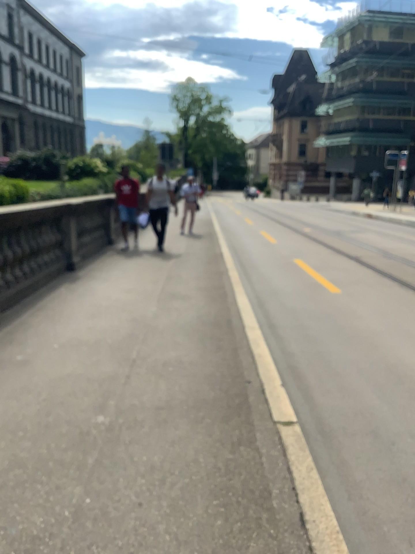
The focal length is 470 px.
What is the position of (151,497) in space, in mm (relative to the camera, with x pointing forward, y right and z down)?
(2084, -246, 1008)

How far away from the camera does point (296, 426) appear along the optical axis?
2750mm

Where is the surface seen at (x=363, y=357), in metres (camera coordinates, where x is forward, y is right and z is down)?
(4.07, 1.36, 0.75)

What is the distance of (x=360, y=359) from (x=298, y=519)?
2238 millimetres

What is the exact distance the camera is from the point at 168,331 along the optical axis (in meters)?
4.23

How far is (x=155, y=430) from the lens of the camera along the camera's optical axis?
2.61m

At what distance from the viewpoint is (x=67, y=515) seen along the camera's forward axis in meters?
1.97

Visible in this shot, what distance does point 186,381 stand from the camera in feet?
10.7

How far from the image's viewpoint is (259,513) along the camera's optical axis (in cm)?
202

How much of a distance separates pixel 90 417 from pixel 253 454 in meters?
0.97

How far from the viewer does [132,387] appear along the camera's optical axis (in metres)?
3.13

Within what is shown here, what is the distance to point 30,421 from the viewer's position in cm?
267

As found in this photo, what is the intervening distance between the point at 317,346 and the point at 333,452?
1680 millimetres

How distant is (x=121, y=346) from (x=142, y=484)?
1747 mm

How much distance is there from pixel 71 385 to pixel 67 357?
1.58 ft

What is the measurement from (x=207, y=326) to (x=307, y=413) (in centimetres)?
154

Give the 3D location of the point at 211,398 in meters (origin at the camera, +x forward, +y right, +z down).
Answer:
(3.01, 0.03, 0.82)

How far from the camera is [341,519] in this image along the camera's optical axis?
2.11 metres
